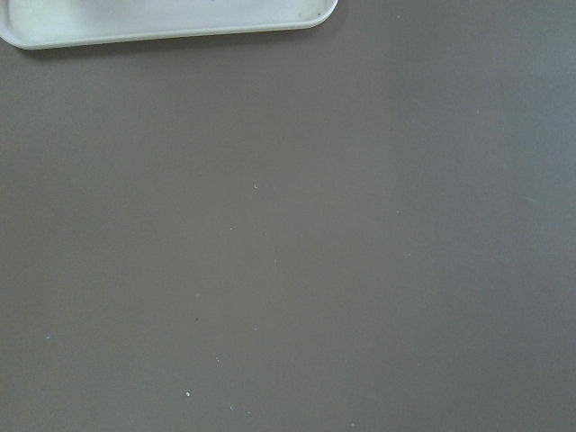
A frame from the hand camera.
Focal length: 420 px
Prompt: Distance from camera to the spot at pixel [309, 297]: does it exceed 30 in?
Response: no

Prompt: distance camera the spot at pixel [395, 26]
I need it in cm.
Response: 38.4 cm

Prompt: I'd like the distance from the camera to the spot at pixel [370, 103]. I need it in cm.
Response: 37.6 cm

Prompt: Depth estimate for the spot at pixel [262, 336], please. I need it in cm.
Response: 35.3 cm

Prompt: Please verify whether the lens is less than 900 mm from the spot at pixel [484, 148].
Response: yes

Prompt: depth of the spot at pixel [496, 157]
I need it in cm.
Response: 37.3 cm

